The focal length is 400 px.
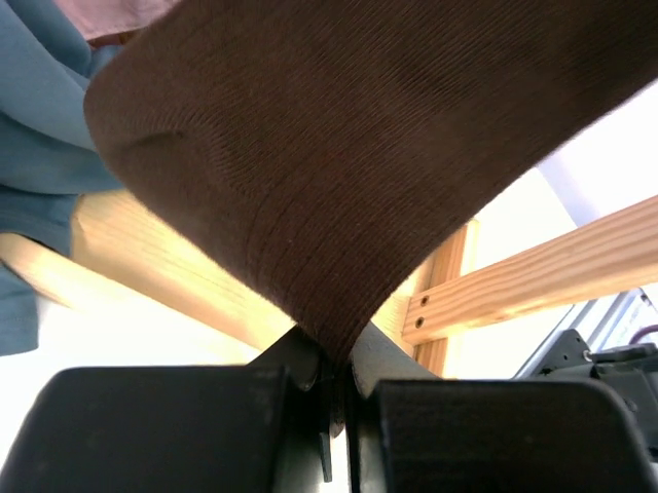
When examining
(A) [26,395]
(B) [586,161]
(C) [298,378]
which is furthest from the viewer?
(B) [586,161]

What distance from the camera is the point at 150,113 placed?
9.3 centimetres

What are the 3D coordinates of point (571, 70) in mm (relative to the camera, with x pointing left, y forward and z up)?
(-43, 72, 32)

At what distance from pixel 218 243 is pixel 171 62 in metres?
0.042

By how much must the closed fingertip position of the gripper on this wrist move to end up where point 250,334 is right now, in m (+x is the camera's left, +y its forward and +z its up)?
(0.066, 0.162, -0.048)

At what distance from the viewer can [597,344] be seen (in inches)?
20.27

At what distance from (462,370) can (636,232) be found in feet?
0.753

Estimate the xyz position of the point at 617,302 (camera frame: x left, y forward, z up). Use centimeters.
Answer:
(-41.0, 57.5, -8.0)

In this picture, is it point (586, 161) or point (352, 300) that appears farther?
point (586, 161)

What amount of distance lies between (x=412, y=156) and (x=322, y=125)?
0.020 meters

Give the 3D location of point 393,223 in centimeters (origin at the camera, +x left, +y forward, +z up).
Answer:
(-1.2, 8.1, 0.5)

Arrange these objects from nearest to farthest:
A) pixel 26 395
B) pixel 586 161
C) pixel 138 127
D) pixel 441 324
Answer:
1. pixel 138 127
2. pixel 26 395
3. pixel 441 324
4. pixel 586 161

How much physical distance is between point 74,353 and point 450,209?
0.896ft

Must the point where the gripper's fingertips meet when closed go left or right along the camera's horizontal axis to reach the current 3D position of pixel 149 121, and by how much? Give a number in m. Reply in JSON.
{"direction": "left", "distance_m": 0.045}

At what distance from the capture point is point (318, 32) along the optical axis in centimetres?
8.2

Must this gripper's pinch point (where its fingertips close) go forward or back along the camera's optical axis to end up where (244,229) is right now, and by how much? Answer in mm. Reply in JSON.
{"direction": "back", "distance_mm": 57}

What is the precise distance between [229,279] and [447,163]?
0.266 meters

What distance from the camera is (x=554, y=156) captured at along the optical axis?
0.632 meters

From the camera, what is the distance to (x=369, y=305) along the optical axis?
8.2cm

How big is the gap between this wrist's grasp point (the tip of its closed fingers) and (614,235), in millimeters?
179

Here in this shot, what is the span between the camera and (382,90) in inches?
3.21

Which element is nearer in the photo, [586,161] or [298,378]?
[298,378]

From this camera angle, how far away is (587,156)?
0.601 m

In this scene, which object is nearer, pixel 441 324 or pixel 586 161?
pixel 441 324

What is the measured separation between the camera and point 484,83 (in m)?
0.077

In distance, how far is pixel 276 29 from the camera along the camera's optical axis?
8.4 centimetres

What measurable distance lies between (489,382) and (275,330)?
0.300 metres
